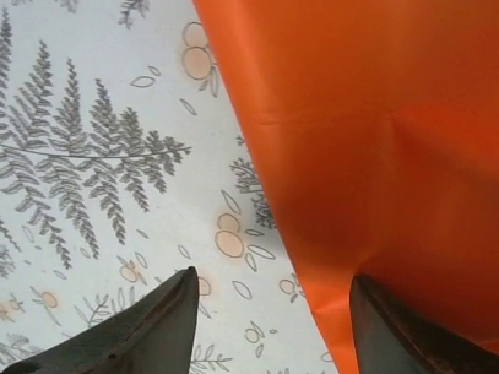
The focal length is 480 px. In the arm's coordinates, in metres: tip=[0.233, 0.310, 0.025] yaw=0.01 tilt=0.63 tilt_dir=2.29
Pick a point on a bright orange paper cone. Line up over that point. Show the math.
Bright orange paper cone: pixel (449, 93)
Spot straight below the gripper: (289, 265)
Offset right in the image: about 0.044 m
Offset up in the image: about 0.060 m
Image right, in the arm's axes = (cos(yaw), sin(yaw)) = (cos(0.01), sin(0.01)) = (1.000, 0.010)
Image up, in the arm's axes = (-sin(yaw), cos(yaw)) = (-0.010, 1.000)
Move = offset right * image right + offset up * image up = 0.044 * (1.000, 0.010) + 0.060 * (-0.010, 1.000) = (0.043, 0.060) m
Goal = tip + move = (0.233, 0.310) + (0.043, 0.060) = (0.276, 0.370) m
Length of the move = sqrt(0.043^2 + 0.060^2) = 0.074 m
Lined up to begin with (within 0.02 m)? 0.074 >= 0.02, so no
